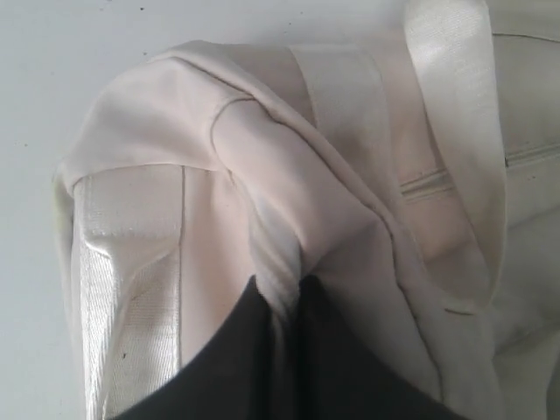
### Can you tell how far the spot at (150,24) is from the camera?
about 0.220 metres

### Estimate depth: the spot at (33,80).
about 0.202 metres

### Could you work out the distance between the spot at (12,44) and the spot at (150,24)?
about 0.064 metres

### distance camera the spot at (367,371)
about 0.073 metres

### From where this photo was taken, how far away is the spot at (12,44)?
about 0.204 metres

### Report the point-to-point distance between the spot at (108,248) and the spot at (193,15).
about 0.138 metres

